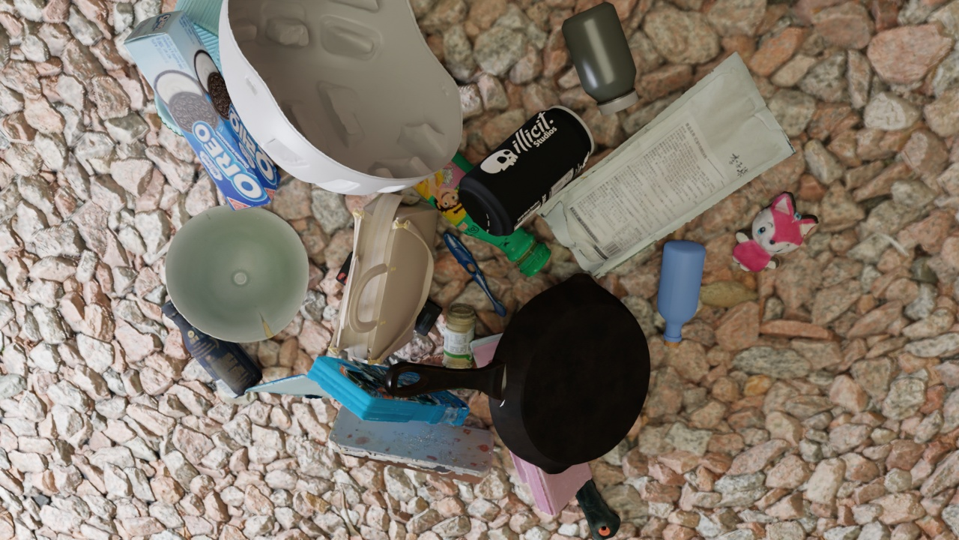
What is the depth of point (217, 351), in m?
0.902
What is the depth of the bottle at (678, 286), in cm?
83.0
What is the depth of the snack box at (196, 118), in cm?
77.5
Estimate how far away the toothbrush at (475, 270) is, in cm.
87.1
